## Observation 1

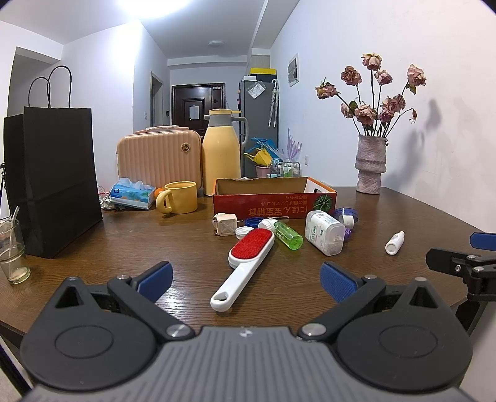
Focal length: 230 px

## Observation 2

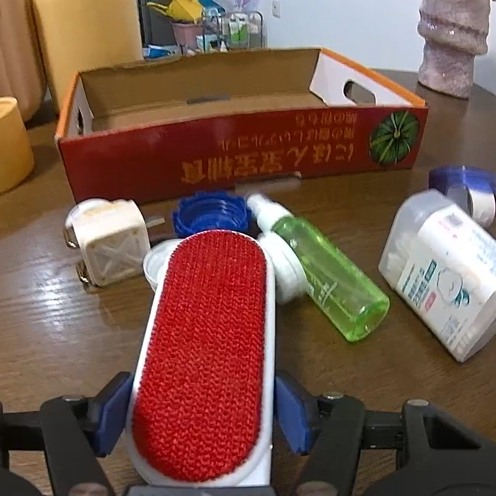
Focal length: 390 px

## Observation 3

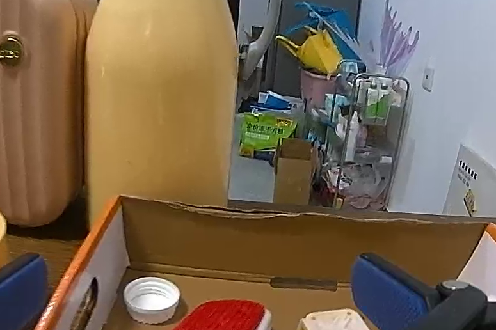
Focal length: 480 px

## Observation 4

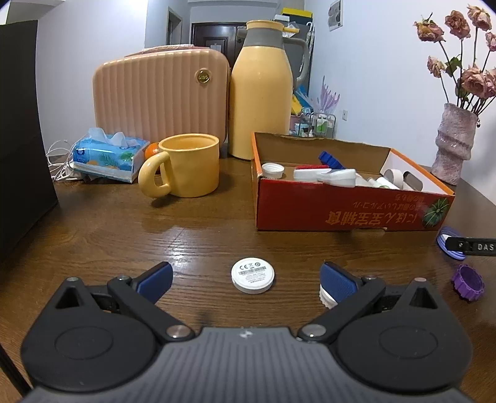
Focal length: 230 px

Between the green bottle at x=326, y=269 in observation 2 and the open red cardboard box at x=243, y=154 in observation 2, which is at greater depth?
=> The open red cardboard box
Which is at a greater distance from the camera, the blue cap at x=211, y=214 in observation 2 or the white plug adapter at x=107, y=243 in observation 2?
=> The blue cap
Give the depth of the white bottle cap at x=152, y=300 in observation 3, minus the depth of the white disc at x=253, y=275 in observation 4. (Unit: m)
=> 0.134 m
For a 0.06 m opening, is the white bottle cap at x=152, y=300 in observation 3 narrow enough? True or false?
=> True
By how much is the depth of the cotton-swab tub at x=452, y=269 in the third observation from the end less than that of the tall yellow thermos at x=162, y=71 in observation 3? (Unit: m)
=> 0.206 m
